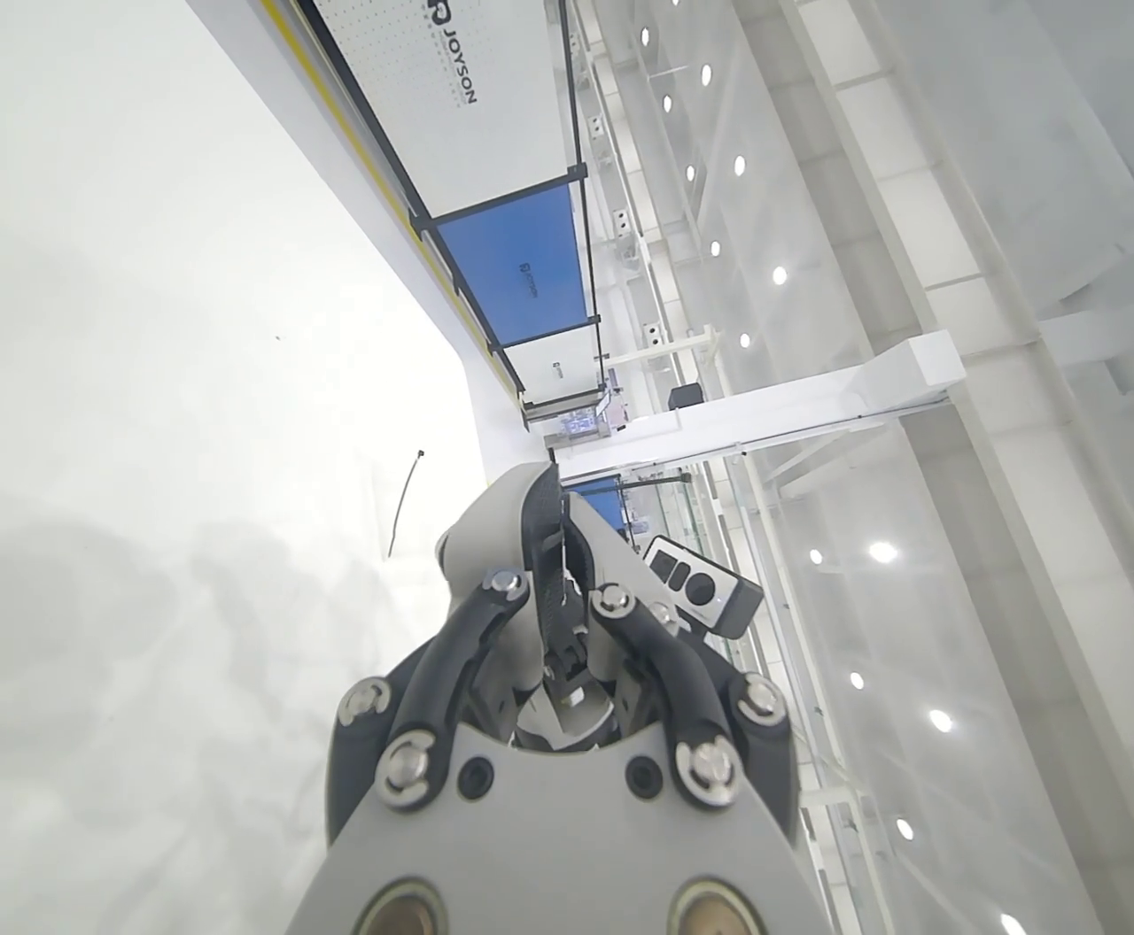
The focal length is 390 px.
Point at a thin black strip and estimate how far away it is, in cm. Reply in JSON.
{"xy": [577, 173], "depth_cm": 162.1}
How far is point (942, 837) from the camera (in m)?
2.948
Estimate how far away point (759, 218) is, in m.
3.638
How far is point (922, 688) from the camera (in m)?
2.923
